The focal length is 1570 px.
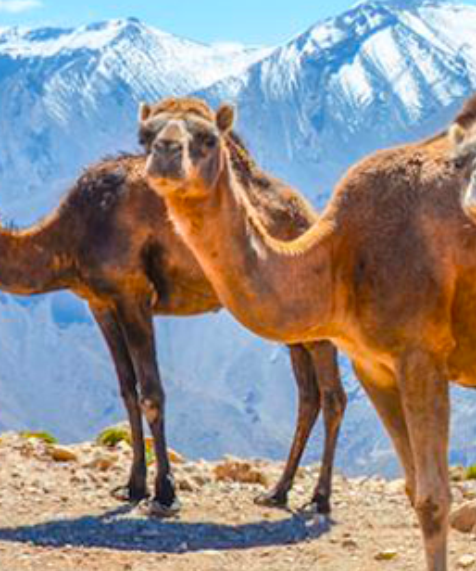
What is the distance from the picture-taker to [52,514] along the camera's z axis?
17954 mm

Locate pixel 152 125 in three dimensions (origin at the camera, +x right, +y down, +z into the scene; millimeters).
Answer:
(-617, -1161, 11361)

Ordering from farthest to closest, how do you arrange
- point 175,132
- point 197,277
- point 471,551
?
point 197,277 → point 471,551 → point 175,132

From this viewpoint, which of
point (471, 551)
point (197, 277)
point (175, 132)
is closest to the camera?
point (175, 132)

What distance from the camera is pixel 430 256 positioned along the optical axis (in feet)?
38.4

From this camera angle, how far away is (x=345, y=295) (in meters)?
12.0

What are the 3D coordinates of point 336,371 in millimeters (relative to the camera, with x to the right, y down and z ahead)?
(1244, 1091, 19845)

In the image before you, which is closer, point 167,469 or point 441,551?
point 441,551

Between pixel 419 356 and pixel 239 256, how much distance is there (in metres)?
1.53

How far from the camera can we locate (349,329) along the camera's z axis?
12041 millimetres

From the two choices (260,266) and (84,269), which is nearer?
(260,266)

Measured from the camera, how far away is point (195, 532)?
17.2m

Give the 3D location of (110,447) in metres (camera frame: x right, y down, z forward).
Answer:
(-1.94, 2.47, 23.93)

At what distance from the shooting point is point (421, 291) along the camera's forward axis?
38.1ft

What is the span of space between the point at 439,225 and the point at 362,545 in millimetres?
5864

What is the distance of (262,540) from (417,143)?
5.98 meters

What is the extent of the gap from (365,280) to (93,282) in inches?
324

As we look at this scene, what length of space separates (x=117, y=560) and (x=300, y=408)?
4992mm

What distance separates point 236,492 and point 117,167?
4486 millimetres

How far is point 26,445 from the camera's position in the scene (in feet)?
72.8

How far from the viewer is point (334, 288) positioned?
11.9 metres

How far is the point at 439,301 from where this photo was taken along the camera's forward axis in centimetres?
1169

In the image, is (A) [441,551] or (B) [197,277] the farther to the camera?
(B) [197,277]
